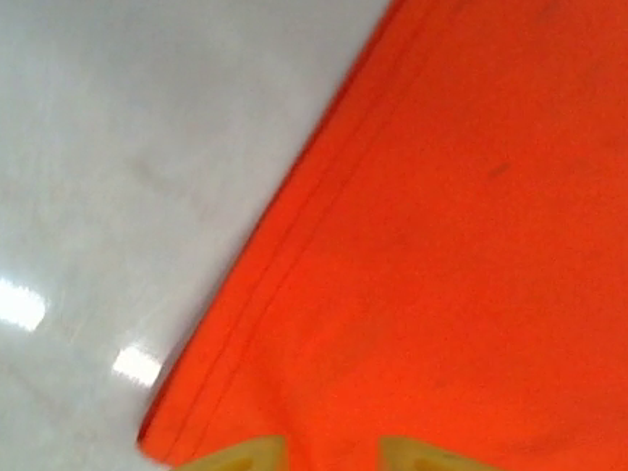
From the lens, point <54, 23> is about 6in away.
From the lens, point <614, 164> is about 7in away.
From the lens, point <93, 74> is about 6in away.
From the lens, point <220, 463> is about 3in away.
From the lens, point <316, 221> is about 7in away.
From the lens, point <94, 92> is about 6in away.
